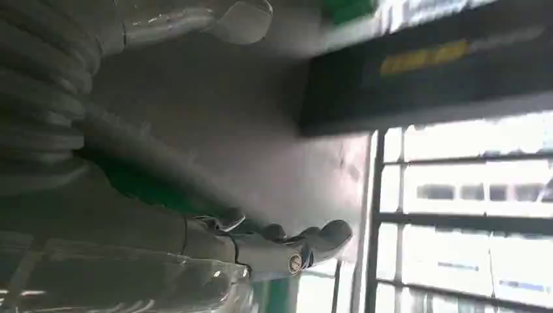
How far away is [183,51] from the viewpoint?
24.2 centimetres

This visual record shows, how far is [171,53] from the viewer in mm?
233
